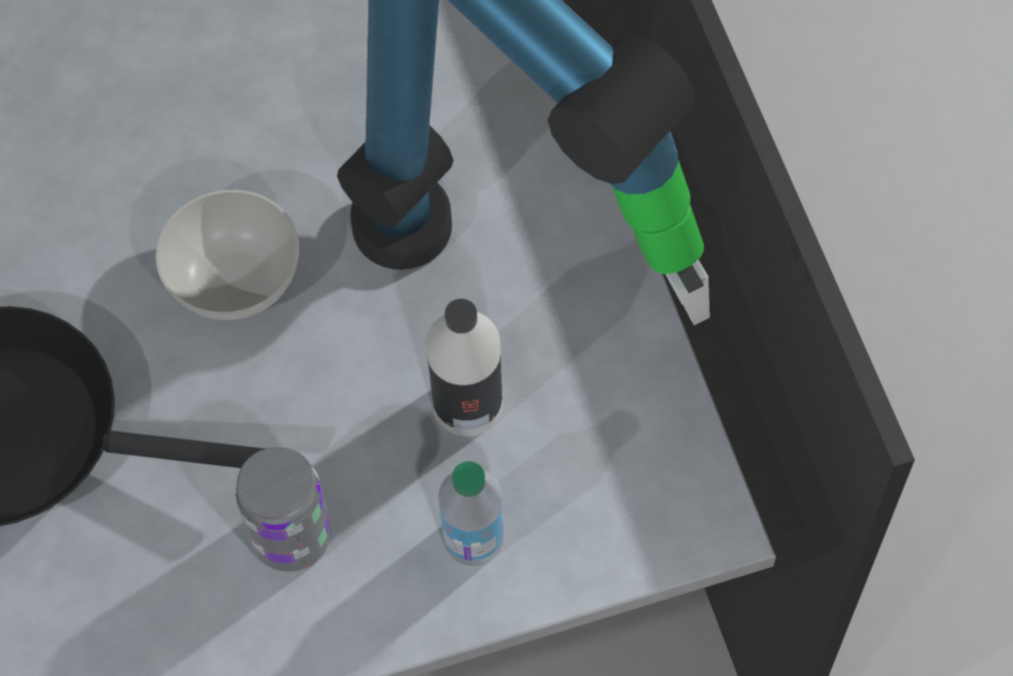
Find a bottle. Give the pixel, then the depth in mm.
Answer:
(464,370), 1932 mm

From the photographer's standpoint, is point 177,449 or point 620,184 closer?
point 620,184

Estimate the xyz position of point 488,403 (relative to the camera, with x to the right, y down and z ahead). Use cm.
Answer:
(-1.7, 6.3, 200.8)

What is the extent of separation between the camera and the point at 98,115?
2.24 metres

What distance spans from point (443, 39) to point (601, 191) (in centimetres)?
25.9

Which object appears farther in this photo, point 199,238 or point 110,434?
point 199,238

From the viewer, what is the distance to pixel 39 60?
2.27 m

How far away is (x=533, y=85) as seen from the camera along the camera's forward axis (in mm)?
2246

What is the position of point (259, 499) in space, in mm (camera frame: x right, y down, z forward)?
(-225, 147, 1886)

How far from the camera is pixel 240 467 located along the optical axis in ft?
6.50

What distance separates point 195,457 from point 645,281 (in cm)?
49.7

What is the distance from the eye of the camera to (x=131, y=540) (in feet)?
6.61

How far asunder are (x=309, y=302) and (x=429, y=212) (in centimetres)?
15.5

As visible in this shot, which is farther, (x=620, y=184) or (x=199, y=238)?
(x=199, y=238)

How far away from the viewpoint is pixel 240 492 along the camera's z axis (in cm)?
189.0

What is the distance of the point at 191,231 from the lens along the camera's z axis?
2.14 meters

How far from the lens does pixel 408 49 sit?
5.888 ft

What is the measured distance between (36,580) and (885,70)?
5.904 ft
